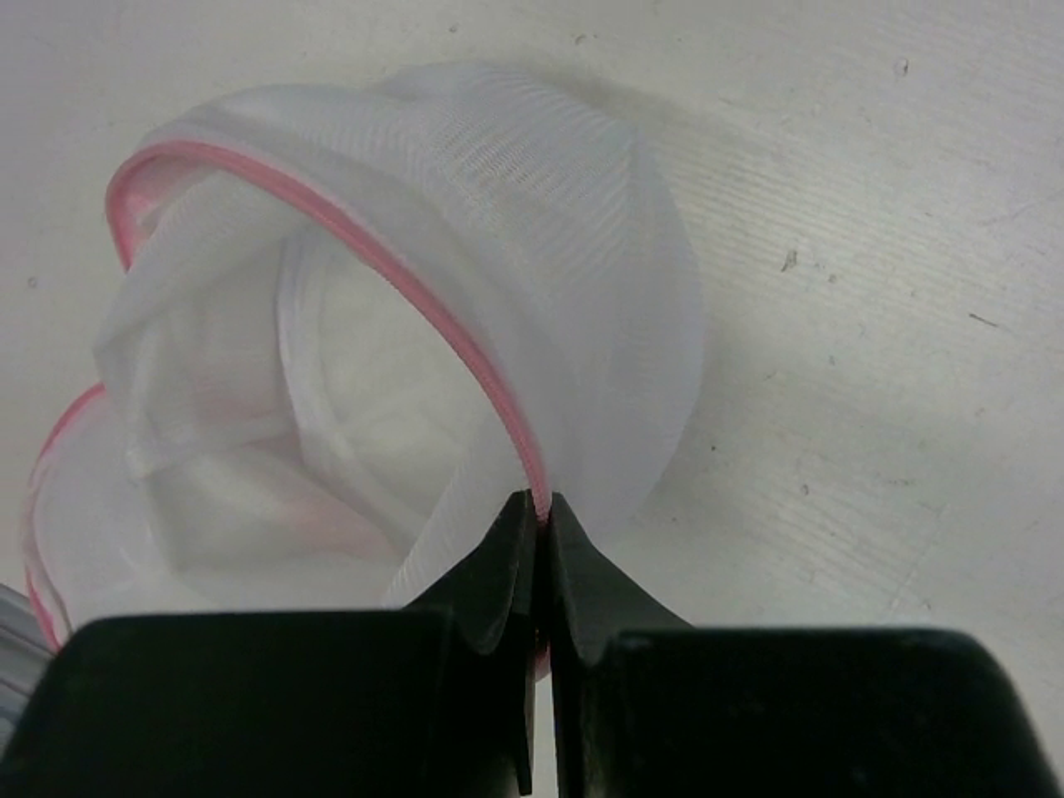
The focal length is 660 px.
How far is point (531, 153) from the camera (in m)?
0.19
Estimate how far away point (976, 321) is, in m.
0.21
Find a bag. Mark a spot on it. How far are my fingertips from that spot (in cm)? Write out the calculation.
Where the fingertips would meet: at (539, 488), depth: about 14.9 cm
Bag: at (275, 458), depth: about 23.4 cm
Forward = object depth - fingertip depth = 23.4 - 14.9 = 8.5 cm
Right of the fingertips: about -9.6 cm
Down from the fingertips: about 0.0 cm
Straight-line distance = sqrt(forward^2 + right^2 + down^2) = sqrt(8.5^2 + (-9.6)^2 + 0.0^2) = 12.8 cm
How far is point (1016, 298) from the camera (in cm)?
20.3
